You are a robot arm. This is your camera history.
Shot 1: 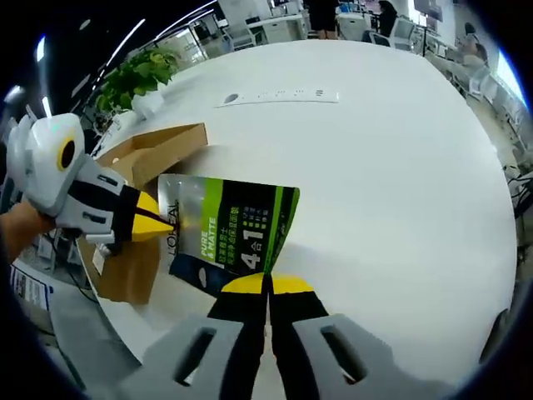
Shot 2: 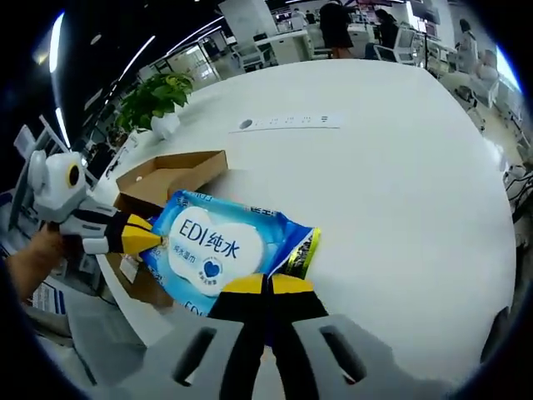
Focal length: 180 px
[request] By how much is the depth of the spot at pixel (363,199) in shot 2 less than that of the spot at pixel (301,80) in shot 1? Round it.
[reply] 12 cm
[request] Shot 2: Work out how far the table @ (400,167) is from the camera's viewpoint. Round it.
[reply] 23 cm
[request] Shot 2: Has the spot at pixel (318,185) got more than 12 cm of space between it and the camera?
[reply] Yes
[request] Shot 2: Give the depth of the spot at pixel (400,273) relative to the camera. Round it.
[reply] 15 cm
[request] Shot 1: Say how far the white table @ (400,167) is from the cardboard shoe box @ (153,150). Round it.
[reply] 32 cm
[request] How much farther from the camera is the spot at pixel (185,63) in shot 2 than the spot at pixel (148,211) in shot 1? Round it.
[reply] 432 cm
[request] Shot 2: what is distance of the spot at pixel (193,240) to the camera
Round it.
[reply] 15 cm
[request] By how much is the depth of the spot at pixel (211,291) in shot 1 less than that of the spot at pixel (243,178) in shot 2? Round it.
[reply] 18 cm
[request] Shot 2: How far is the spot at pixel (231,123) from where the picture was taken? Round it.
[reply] 49 cm
